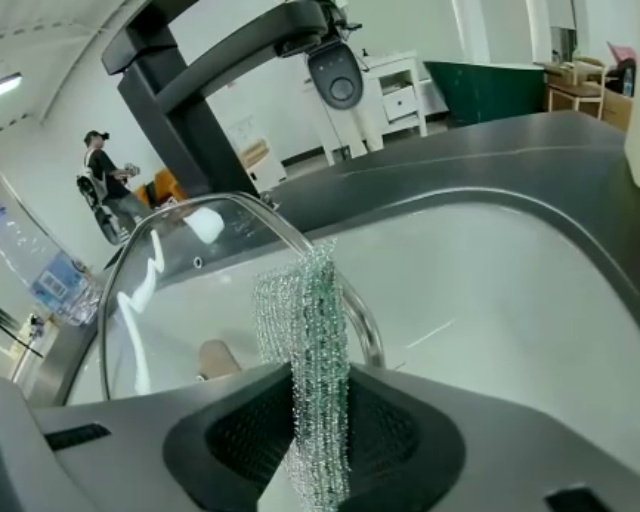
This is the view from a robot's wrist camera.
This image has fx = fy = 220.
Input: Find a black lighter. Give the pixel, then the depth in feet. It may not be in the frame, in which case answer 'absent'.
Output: absent
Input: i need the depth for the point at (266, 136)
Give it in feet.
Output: 7.4 ft.
